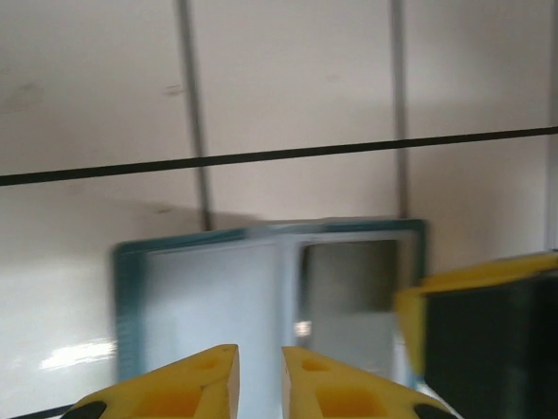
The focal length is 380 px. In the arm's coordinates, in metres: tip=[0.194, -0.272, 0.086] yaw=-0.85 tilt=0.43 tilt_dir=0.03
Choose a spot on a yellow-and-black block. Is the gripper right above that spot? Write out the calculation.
Yellow-and-black block: pixel (484, 338)
Where the gripper would land: (211, 283)
Error right in the image ≈ 0.079 m
Error up in the image ≈ -0.007 m
Image right, in the arm's axes = (cos(yaw), sin(yaw)) = (cos(-0.85), sin(-0.85)) = (0.660, -0.751)
Image up, in the arm's axes = (-sin(yaw), cos(yaw)) = (0.751, 0.660)
Move = error right × image right + error up × image up = 0.079 × (0.660, -0.751) + (-0.007) × (0.751, 0.660) = (0.047, -0.064) m
New position = tip + move = (0.194, -0.272) + (0.047, -0.064) = (0.241, -0.336) m
Length of the move = √(0.047² + (-0.064)²) = 0.079 m
Lined up (within 0.02 m)? 0.079 ≥ 0.02, so no
